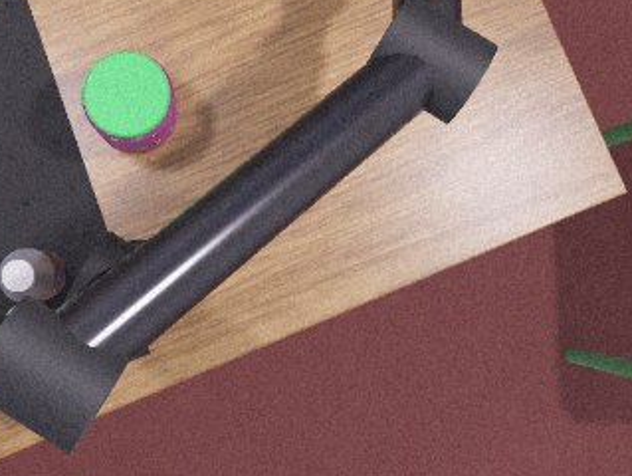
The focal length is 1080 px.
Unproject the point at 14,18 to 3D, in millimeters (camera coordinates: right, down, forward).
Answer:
(-322, -234, 1122)

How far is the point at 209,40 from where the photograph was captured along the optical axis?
1141mm

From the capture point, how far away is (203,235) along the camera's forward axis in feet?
2.47

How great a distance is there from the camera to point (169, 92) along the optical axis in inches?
39.81

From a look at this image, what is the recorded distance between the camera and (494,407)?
2.06 m

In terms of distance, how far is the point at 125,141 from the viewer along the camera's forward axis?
40.29 inches

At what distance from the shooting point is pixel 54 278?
1038 millimetres

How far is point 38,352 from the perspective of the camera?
0.69 m

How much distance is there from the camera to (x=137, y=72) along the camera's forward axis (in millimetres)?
1007

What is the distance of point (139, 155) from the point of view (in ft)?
3.71
